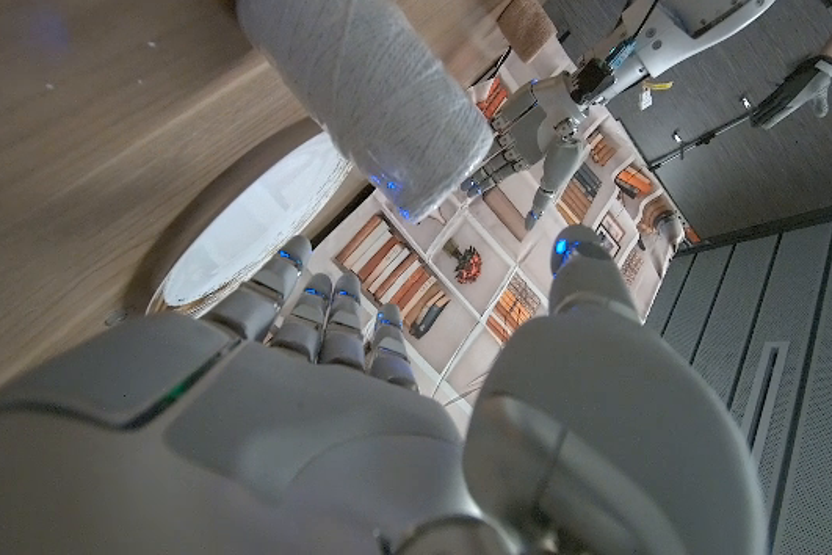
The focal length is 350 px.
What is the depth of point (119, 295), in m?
0.229
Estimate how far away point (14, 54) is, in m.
0.087
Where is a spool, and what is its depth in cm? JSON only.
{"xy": [367, 87], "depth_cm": 11.8}
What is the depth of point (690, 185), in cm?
196.3
